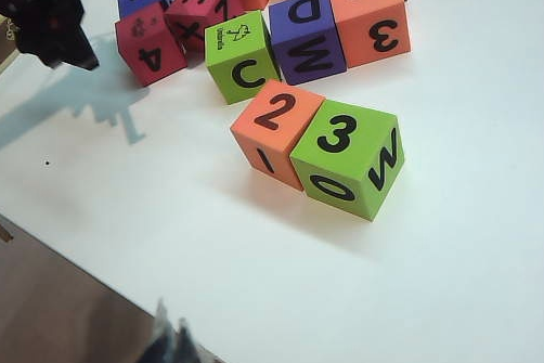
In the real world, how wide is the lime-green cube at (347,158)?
Maybe 2.5 inches.
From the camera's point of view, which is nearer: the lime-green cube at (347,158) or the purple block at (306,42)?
The lime-green cube sits closer.
